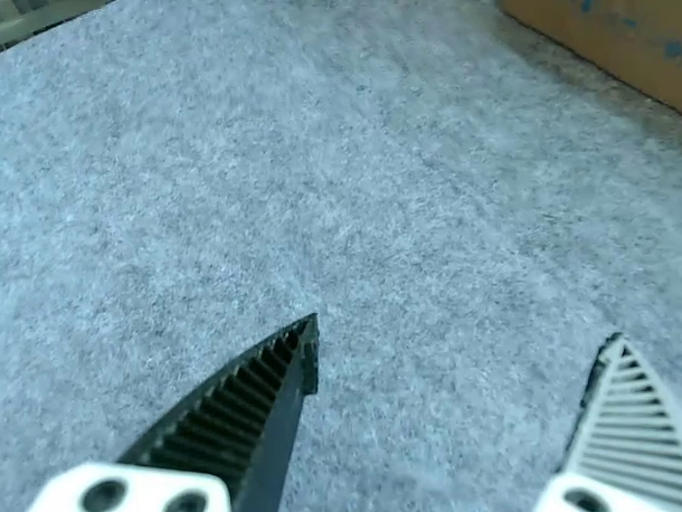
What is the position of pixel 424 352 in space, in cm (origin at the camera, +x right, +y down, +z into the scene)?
(3.4, 3.9, 20.3)

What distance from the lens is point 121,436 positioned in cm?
19.6

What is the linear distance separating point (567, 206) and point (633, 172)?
1.55 inches

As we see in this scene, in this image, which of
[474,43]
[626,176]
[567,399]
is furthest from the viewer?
[474,43]

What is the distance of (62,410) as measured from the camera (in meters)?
0.20

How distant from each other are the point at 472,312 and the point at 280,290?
0.278 feet

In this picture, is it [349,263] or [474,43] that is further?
[474,43]

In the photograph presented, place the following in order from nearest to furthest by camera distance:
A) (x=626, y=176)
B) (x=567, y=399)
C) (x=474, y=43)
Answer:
(x=567, y=399), (x=626, y=176), (x=474, y=43)

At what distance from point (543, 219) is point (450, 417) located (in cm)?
10.6

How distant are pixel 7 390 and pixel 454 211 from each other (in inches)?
8.39

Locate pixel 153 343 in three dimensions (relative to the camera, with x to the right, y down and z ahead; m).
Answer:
(-0.081, 0.038, 0.219)

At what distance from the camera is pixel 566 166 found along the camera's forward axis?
25.3 cm

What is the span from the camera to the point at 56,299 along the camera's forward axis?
23.8 cm

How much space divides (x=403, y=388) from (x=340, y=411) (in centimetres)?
2.6

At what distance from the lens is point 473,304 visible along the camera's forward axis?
21.4cm

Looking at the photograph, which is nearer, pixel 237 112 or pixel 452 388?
pixel 452 388

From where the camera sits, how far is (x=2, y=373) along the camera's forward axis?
217mm

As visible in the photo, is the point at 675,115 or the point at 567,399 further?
the point at 675,115

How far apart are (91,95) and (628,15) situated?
0.32 metres

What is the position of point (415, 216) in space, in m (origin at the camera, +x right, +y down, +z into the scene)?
(0.036, -0.019, 0.245)

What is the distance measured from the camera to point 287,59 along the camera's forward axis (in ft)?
1.09

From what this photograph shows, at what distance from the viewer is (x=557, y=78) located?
29.4 cm

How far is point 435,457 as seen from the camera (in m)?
0.18
